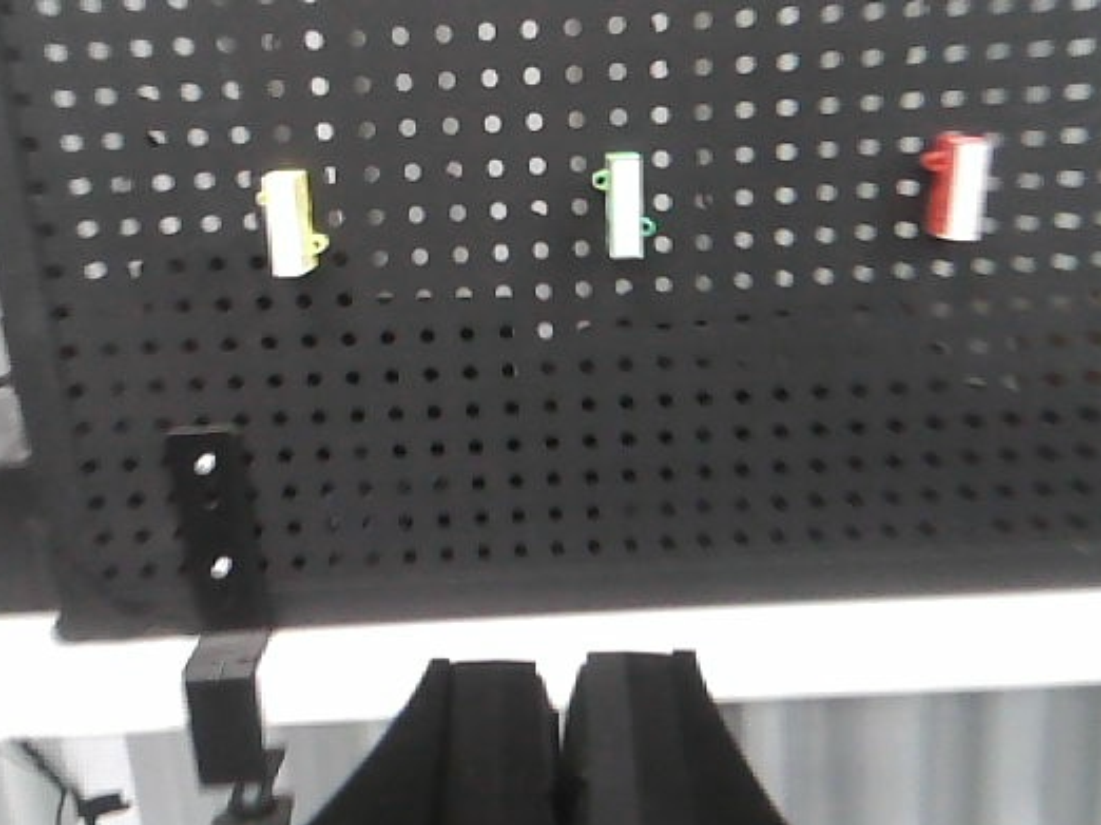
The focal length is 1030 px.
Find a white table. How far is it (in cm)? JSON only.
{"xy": [922, 655], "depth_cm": 44.0}
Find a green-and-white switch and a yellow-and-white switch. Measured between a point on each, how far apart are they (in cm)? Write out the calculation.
Green-and-white switch: pixel (629, 205), depth ≈ 39.8 cm
Yellow-and-white switch: pixel (292, 224), depth ≈ 39.0 cm
Offset in the image plane ≈ 12.8 cm
Depth offset = 39.8 - 39.0 = 0.8 cm
Straight-line distance = sqrt(offset in the image plane^2 + depth offset^2) = sqrt(12.8^2 + 0.8^2) = 12.8 cm
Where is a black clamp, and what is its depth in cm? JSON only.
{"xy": [228, 716], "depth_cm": 42.5}
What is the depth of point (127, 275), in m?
0.41
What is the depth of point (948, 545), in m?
0.45
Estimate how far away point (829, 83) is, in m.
0.40
